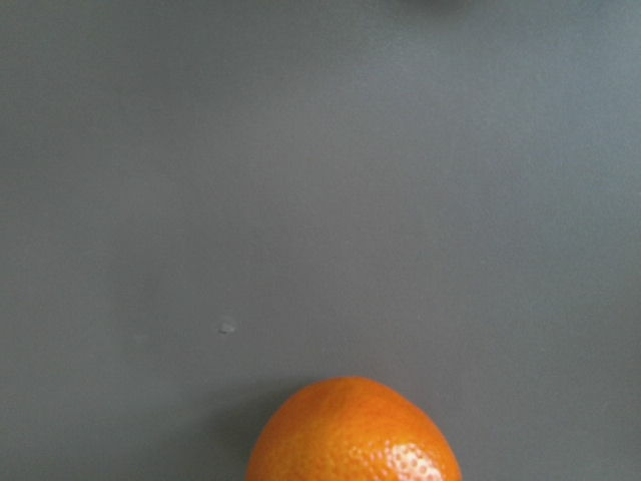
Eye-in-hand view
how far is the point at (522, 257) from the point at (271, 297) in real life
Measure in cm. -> 10.1
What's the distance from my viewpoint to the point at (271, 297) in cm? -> 18.5
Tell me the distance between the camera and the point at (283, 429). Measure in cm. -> 14.7
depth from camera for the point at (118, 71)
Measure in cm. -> 18.5
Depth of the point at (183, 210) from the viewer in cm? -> 18.5
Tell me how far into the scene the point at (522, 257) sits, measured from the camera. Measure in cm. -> 18.4
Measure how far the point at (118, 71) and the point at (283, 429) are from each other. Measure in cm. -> 15.0
